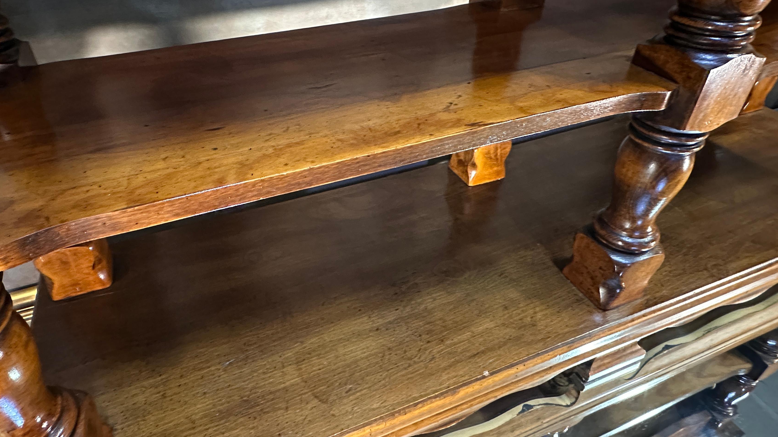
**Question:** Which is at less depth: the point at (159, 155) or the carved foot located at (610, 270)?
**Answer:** the point at (159, 155)

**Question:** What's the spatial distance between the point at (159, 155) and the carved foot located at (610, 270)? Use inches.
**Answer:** about 15.1 inches

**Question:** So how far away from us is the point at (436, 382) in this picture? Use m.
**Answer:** about 0.496 metres

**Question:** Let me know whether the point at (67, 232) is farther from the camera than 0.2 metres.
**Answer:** yep

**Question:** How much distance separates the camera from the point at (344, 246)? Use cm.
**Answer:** about 60.4 centimetres

